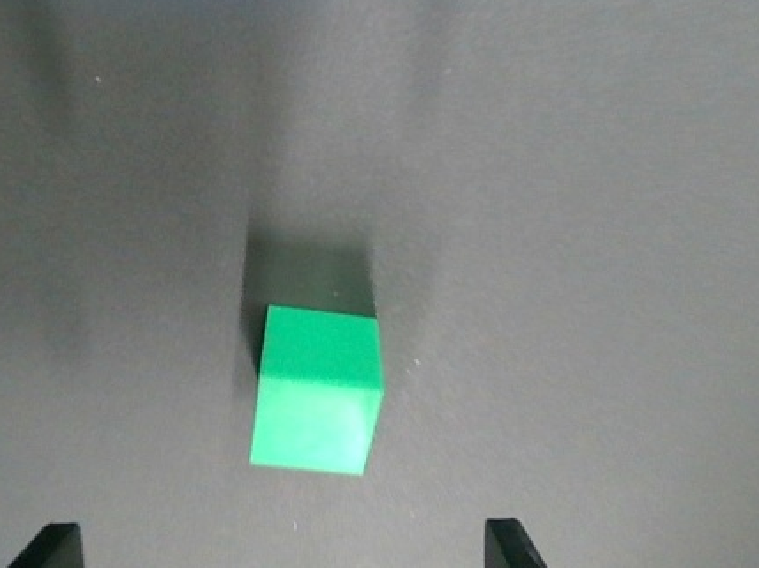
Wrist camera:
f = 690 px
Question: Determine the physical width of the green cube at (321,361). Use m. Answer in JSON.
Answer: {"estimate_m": 0.034}

